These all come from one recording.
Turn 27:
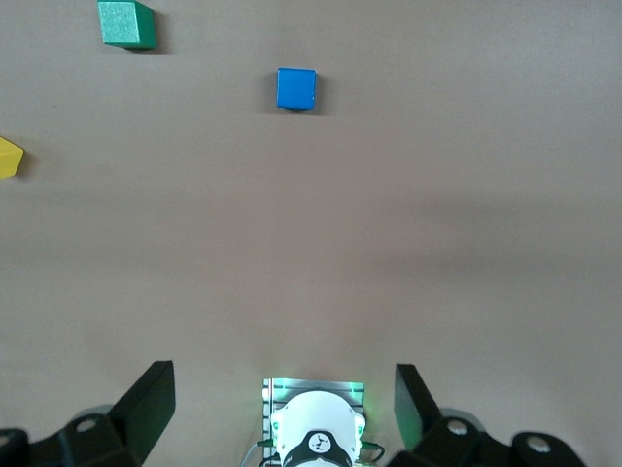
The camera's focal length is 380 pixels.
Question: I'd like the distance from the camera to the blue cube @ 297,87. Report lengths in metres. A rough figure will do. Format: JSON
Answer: {"value_m": 0.50}

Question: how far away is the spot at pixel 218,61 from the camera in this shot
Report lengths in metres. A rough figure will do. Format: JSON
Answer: {"value_m": 0.53}

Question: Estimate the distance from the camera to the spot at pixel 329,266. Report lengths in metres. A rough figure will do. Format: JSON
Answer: {"value_m": 0.64}

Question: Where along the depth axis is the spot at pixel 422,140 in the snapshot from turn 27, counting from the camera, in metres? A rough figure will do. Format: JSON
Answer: {"value_m": 0.57}

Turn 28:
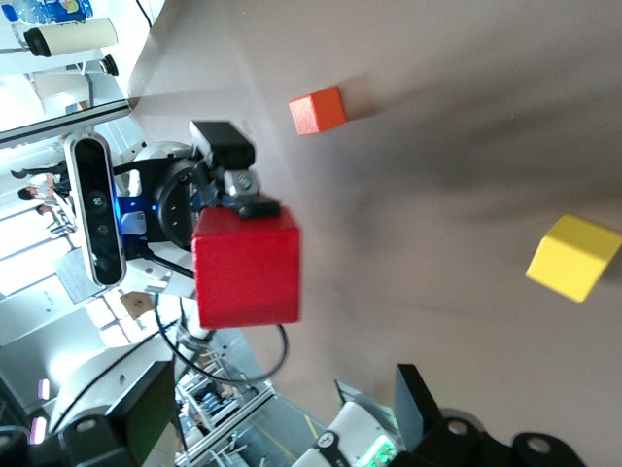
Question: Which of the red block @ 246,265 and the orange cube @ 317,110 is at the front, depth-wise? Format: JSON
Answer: {"value": "red block"}

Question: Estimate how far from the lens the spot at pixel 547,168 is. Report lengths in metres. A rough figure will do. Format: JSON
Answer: {"value_m": 0.34}

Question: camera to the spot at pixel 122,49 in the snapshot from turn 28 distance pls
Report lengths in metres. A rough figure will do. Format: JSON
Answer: {"value_m": 1.03}

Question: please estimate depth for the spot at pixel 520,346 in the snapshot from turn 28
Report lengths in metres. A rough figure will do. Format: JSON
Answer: {"value_m": 0.46}

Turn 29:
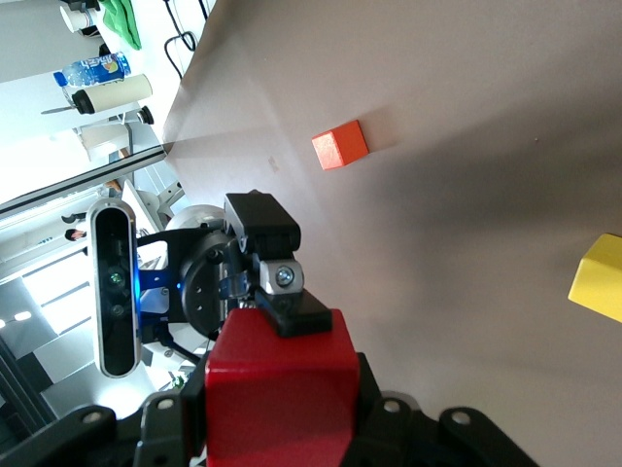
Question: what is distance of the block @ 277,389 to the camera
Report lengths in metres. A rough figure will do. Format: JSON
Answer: {"value_m": 0.12}

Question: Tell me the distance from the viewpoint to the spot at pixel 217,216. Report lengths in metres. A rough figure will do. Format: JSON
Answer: {"value_m": 0.31}

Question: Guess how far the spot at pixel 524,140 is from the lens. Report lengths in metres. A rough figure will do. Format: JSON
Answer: {"value_m": 0.35}

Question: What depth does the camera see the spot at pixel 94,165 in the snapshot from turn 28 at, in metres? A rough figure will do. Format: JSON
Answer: {"value_m": 0.27}

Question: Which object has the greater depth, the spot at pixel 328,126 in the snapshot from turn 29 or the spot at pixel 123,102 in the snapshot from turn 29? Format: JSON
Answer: {"value": "spot at pixel 123,102 in the snapshot from turn 29"}

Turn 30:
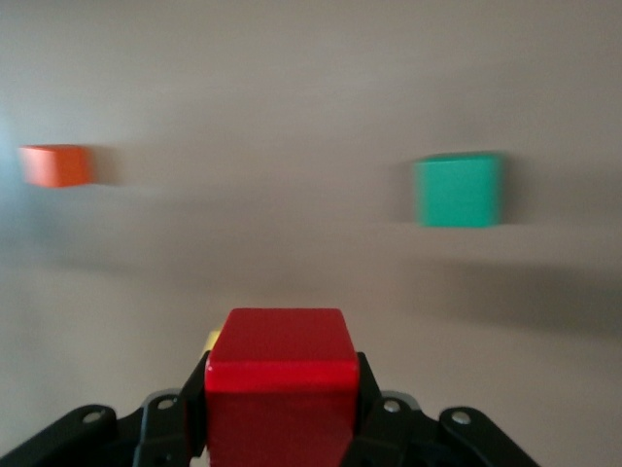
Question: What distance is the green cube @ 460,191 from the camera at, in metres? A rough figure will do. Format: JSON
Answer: {"value_m": 0.26}

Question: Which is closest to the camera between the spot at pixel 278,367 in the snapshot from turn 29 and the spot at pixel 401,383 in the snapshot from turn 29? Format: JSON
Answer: {"value": "spot at pixel 278,367 in the snapshot from turn 29"}

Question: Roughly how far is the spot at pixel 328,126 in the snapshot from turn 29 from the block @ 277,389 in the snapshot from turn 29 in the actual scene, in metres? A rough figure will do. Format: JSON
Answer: {"value_m": 0.49}

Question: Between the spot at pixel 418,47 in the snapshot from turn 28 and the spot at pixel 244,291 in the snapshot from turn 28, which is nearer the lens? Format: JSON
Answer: {"value": "spot at pixel 244,291 in the snapshot from turn 28"}

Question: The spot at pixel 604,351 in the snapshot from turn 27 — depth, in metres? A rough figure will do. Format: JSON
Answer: {"value_m": 0.70}

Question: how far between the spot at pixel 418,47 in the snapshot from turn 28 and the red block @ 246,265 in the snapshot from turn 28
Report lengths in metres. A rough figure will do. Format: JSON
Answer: {"value_m": 0.30}

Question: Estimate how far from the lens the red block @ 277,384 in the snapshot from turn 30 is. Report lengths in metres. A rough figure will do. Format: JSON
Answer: {"value_m": 0.12}

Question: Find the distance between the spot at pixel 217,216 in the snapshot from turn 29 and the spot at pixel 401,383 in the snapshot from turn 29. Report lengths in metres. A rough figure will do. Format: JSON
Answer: {"value_m": 0.59}

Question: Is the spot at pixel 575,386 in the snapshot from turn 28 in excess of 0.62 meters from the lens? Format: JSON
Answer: {"value": false}

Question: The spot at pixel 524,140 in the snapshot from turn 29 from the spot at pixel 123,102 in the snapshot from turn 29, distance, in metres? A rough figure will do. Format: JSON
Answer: {"value_m": 1.10}

